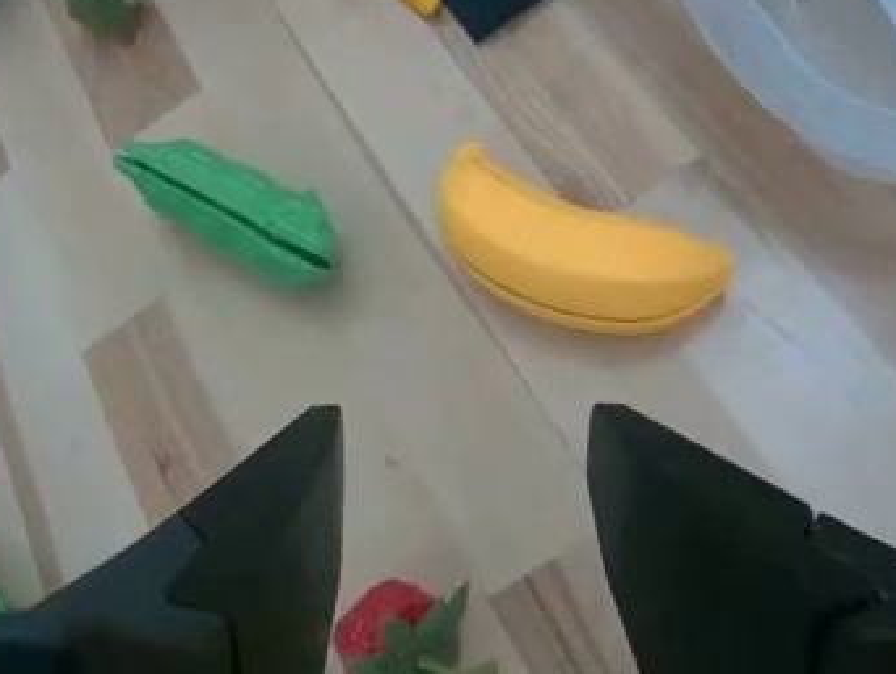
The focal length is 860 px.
**in the image, relative to the strawberry at pixel (x=399, y=628), is the green pea pod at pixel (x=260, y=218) left or right?**
left

**Going from the strawberry at pixel (x=399, y=628) to the yellow banana at pixel (x=609, y=274), what are the camera-frame left/right, up/down and forward/back distances?**
0.059 metres to the right, 0.095 metres up, 0.012 metres forward

**With the strawberry at pixel (x=399, y=628) as the reference, is the green pea pod down or up on screen?**
up

**Is the yellow banana narrow enough to fit between the fingers when they open to 0.02 metres? (yes/no)**
no

